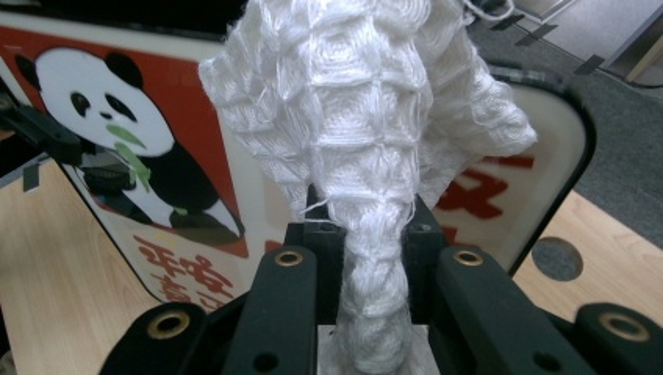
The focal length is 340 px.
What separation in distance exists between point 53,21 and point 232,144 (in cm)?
9.6

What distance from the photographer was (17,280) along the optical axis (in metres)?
0.411

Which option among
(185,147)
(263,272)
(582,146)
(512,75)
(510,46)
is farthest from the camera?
(510,46)

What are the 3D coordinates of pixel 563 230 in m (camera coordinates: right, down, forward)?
(0.257, 0.048, 0.372)

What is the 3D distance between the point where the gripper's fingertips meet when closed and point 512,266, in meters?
0.090

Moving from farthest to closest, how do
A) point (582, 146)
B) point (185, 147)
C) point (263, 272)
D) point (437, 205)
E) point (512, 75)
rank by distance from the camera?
point (185, 147), point (437, 205), point (582, 146), point (512, 75), point (263, 272)

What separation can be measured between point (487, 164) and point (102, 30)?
0.560ft

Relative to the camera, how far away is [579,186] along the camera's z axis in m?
1.089

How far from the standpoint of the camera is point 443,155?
0.098 m

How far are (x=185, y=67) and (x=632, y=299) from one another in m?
0.434

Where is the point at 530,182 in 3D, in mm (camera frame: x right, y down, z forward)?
(74, -2, 124)

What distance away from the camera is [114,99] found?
0.583ft

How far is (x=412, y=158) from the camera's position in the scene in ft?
0.253

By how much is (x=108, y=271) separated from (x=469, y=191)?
0.429m

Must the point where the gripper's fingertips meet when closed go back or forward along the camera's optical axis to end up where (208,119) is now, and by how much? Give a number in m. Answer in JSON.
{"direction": "forward", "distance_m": 0.051}

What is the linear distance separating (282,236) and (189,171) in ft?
0.216

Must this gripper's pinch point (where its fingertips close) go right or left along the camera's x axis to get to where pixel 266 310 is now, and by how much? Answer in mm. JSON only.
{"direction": "left", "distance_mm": 20}

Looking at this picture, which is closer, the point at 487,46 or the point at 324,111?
the point at 324,111

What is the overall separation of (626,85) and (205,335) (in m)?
1.706

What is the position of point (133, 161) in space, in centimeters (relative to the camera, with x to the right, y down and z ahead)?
(-12.2, -1.6, 21.0)

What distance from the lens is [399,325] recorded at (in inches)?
3.02

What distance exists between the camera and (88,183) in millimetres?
248

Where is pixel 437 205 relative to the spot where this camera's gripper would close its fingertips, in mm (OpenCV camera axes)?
(36, 1, 32)

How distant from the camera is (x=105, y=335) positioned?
0.366 meters

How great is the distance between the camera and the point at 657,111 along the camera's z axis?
1.196 m

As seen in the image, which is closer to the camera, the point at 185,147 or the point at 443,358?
the point at 443,358
